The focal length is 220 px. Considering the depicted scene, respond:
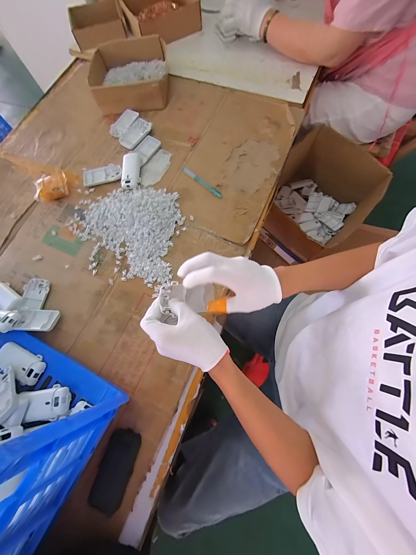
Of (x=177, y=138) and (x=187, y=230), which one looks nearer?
(x=187, y=230)

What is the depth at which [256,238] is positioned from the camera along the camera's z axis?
499 millimetres

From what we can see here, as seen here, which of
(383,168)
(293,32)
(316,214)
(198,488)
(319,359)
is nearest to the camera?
(319,359)

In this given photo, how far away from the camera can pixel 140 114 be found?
62.8 cm

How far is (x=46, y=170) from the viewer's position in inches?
22.82

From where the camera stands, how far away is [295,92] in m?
0.598

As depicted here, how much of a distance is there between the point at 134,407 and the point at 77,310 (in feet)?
0.723

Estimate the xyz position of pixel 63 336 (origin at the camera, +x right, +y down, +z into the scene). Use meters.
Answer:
(-0.284, 0.117, 0.438)

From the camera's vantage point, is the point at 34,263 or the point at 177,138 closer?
the point at 34,263

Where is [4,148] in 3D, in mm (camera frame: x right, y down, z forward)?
(-570, -360, 624)

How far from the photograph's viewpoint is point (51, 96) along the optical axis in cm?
67.6

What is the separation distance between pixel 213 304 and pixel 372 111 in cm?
79.5

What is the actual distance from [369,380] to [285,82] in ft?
2.414

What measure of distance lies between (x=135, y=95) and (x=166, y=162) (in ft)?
0.675

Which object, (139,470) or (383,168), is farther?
(383,168)

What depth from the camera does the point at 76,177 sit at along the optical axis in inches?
22.13

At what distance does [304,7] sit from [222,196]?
66.1 cm

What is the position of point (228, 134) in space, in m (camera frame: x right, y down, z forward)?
(0.054, -0.378, 0.588)

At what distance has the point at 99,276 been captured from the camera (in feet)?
1.576

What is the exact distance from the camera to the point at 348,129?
70.3 centimetres

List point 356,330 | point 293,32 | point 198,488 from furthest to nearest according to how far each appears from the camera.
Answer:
point 293,32
point 198,488
point 356,330

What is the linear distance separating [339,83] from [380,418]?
0.858 meters

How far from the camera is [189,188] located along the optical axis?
1.743ft
